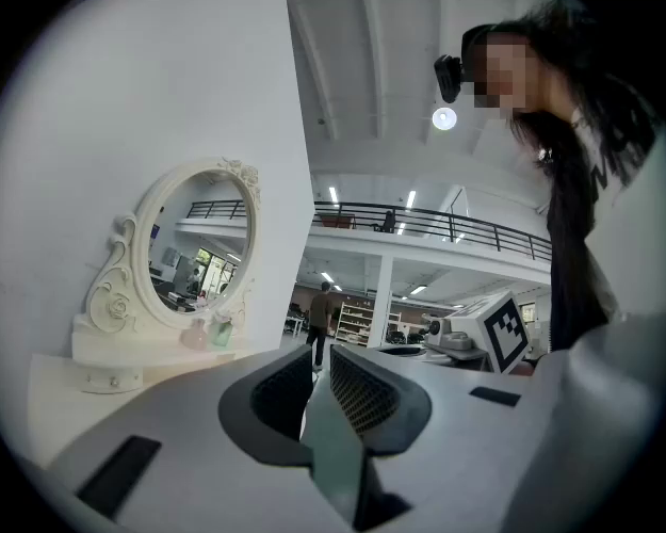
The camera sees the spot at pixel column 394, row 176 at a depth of 4.30 metres.
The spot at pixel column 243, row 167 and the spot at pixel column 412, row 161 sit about 4.88 metres from each other.
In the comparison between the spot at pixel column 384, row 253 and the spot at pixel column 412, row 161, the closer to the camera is the spot at pixel column 384, row 253.
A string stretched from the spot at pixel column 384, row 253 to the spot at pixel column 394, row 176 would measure 2.86 metres.
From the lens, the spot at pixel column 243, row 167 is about 0.55 metres away.
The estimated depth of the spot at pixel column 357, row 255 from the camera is 3.40 metres.
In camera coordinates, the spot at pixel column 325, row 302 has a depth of 3.21 metres.
